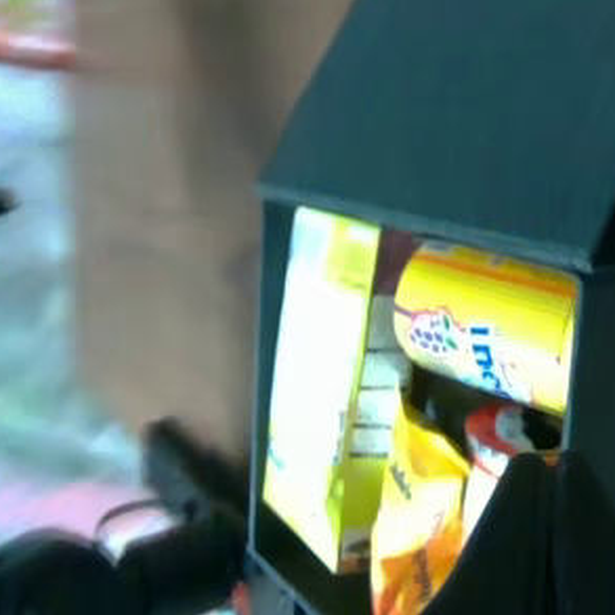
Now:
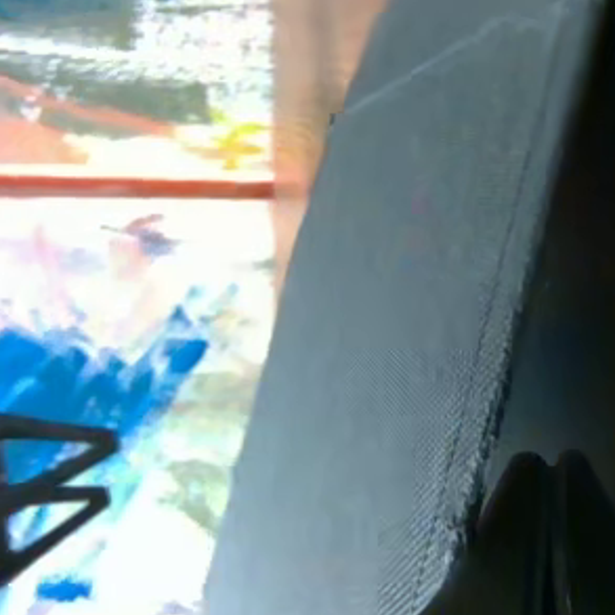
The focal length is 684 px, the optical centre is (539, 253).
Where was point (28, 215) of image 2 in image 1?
out of view
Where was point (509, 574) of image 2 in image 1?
on the gripper
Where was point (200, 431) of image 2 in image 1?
out of view
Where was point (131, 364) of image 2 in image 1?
out of view
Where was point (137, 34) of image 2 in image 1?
out of view
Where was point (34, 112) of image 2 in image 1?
out of view
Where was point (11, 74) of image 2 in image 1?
out of view
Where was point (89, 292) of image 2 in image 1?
out of view
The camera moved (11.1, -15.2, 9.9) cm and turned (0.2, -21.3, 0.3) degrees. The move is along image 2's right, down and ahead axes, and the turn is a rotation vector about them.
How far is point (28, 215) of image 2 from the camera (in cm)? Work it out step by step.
Match in image 1: out of view, so can't triangulate
Depth ≈ 80.3 cm
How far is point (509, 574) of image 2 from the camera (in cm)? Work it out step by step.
Match in image 1: it moves with the camera, so can't triangulate
Depth ≈ 6.4 cm
